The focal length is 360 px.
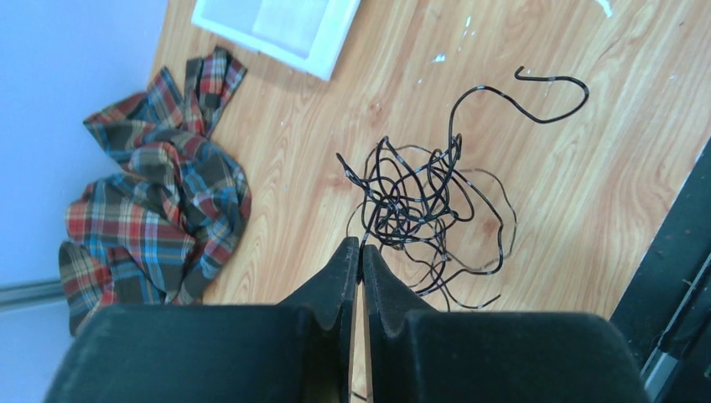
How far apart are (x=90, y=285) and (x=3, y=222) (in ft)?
0.470

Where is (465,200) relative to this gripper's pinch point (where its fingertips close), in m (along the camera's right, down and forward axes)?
(0.100, -0.023, 0.199)

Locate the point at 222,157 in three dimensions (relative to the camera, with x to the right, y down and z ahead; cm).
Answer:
(-18.8, -6.5, 48.8)

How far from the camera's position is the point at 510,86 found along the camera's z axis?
1.080ft

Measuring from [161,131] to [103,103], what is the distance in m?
0.124

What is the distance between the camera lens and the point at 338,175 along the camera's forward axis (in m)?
0.417

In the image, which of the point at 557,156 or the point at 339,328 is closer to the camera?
the point at 339,328

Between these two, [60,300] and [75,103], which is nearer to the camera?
[75,103]

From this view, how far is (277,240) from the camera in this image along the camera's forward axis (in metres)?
0.460

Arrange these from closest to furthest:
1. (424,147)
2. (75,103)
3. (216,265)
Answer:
(424,147)
(216,265)
(75,103)

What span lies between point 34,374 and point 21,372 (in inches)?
0.56

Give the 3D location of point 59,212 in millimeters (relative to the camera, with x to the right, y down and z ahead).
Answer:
(-479, 12, 566)

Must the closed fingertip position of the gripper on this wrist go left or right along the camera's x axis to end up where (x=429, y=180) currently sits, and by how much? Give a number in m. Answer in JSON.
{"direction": "right", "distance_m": 0.068}

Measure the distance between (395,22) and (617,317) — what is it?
34.8 centimetres

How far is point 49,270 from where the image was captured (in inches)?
23.13

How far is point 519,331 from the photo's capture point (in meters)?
0.034

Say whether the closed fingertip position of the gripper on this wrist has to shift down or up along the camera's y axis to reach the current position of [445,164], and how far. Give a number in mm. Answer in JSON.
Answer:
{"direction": "up", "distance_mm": 58}

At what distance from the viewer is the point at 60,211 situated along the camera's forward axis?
0.567 meters

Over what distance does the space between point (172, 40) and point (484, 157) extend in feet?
1.702

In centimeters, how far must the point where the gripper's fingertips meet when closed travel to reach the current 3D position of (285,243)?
32.0

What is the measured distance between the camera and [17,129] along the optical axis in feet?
1.595

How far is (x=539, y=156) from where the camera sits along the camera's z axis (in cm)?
31.8

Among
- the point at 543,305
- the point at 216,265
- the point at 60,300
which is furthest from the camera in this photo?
the point at 60,300

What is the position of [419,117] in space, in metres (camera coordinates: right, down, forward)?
(0.059, -0.090, 0.371)

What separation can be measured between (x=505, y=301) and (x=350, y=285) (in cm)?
27.4

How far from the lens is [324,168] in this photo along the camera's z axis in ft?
1.398

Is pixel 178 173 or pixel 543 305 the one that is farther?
pixel 178 173
